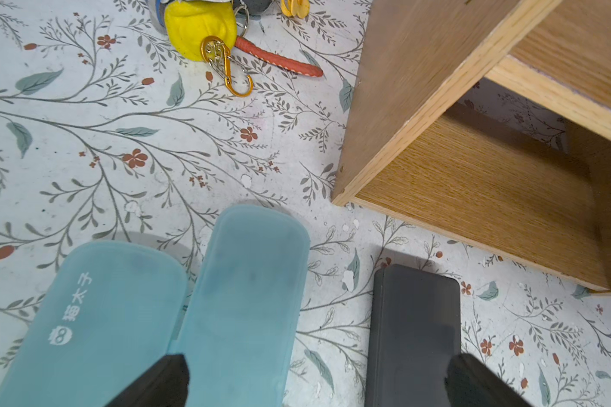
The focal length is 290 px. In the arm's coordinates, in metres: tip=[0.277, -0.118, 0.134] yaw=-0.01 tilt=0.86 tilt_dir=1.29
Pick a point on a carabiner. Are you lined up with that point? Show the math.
Carabiner: at (217, 53)
Where the gripper would land if lowered straight down: (274, 343)
Gap right in the picture ≈ -0.062 m
Gap up in the picture ≈ 0.210 m
Picture right, in the arm's axes = (cos(yaw), sin(yaw)) = (cos(-0.01), sin(-0.01)) = (1.000, -0.010)
Picture up, in the arm's axes = (-sin(yaw), cos(yaw)) = (0.010, 1.000)
Move = gap right × picture right + gap up × picture up = -0.062 × (1.000, -0.010) + 0.210 × (0.010, 1.000) = (-0.060, 0.211) m
Target = tip + move = (0.277, -0.118) + (-0.060, 0.211) = (0.217, 0.093) m
Distance to move = √((-0.060)² + 0.211²) = 0.219 m
Lined up (within 0.02 m)? 0.219 ≥ 0.02, so no
